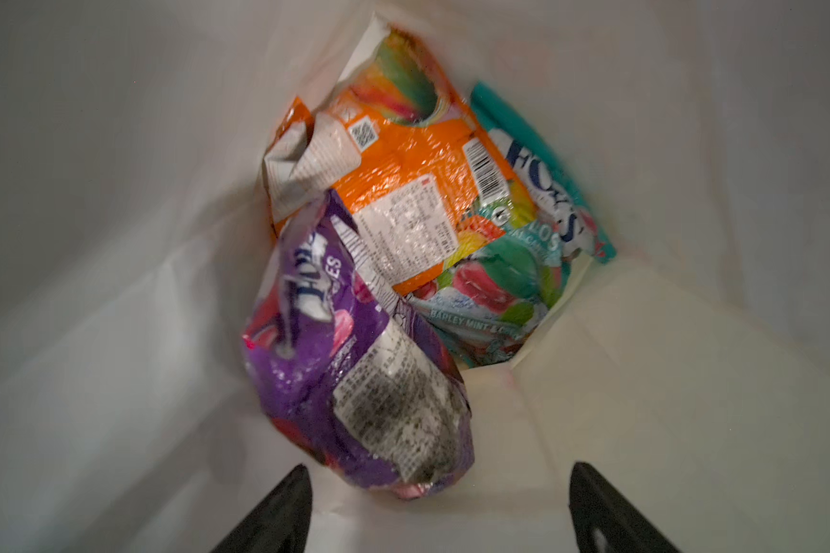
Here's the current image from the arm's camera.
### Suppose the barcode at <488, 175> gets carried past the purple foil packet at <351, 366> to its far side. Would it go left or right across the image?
left

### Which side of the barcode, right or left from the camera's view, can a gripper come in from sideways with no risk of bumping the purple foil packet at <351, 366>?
right

